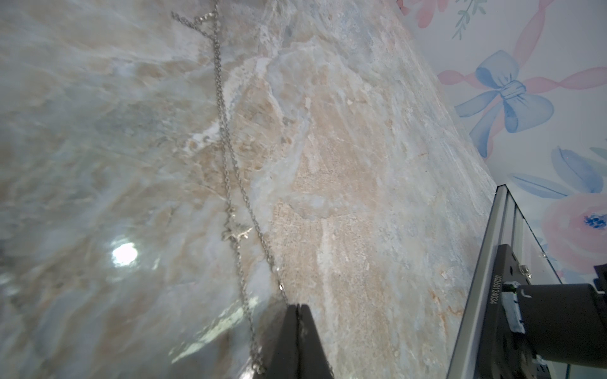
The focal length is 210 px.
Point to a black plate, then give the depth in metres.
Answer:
(494,291), 0.224 metres

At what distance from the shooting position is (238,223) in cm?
10.0

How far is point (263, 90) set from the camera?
0.137 m

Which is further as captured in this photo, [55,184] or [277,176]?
[277,176]

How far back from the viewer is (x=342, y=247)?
0.430 feet

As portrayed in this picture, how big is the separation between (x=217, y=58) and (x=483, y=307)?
305 millimetres

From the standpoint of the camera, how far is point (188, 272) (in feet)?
0.272

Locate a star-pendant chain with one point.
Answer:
(226, 153)

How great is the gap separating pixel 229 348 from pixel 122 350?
0.034 meters

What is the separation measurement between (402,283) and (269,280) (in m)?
0.105

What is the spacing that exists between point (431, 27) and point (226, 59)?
49.1cm

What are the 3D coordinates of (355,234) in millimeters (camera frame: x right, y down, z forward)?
(37, 26, 141)

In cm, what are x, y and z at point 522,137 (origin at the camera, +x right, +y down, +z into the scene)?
(40.8, -9.5, 38.6)

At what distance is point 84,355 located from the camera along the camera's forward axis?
0.204 feet

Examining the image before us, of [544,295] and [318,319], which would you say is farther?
[544,295]

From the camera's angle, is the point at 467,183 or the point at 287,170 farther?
the point at 467,183

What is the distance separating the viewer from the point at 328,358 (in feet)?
0.338

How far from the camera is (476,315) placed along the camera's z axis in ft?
0.645

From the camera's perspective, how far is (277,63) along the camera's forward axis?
0.154 metres
